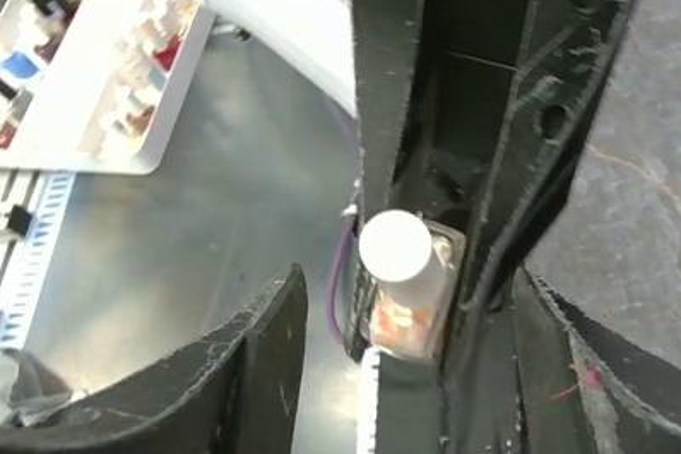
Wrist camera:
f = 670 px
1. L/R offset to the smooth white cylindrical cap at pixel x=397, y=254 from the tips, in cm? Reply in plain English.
The TCP must translate sideways to align with the smooth white cylindrical cap at pixel x=397, y=254, by 0.3 cm left.
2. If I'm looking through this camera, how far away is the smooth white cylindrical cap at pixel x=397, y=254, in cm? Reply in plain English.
The smooth white cylindrical cap at pixel x=397, y=254 lies at roughly 14.3 cm from the camera.
